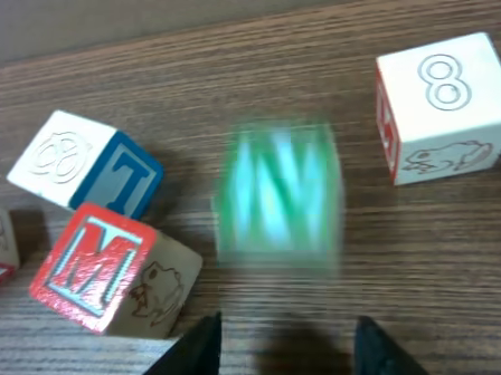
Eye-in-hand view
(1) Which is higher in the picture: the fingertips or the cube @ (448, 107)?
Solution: In the picture, the cube @ (448, 107) appears higher than the fingertips.
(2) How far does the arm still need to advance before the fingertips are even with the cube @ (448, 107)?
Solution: 0.9 inches or so.
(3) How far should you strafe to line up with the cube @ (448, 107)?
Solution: 1.6 inches right, roughly.
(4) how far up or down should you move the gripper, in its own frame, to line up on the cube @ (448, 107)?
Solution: It's 2.1 inches up.
